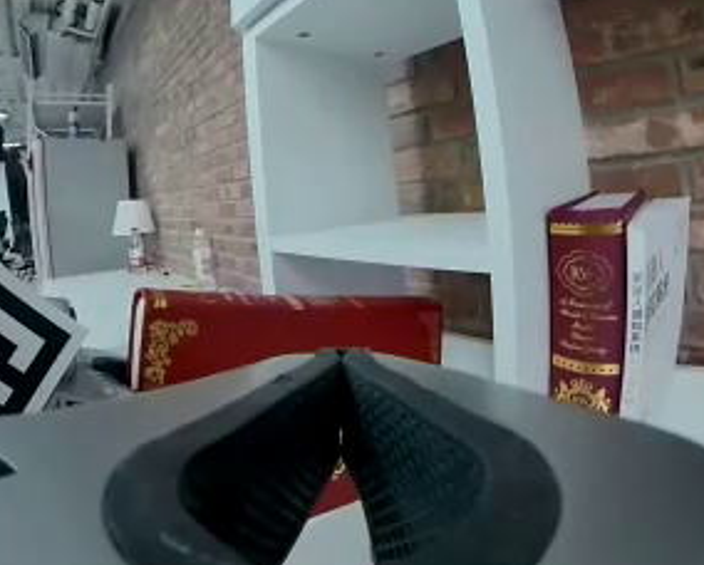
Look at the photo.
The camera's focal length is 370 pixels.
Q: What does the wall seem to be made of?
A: Brick
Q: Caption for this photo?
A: A dark gripper points toward books and a white shelf in front of a brick wall.
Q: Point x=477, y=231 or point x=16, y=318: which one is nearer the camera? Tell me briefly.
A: Looks like point x=16, y=318.
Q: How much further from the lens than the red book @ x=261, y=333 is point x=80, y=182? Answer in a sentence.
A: It's 1.558 m farther away.
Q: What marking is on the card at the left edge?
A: Bold black-and-white angular pattern
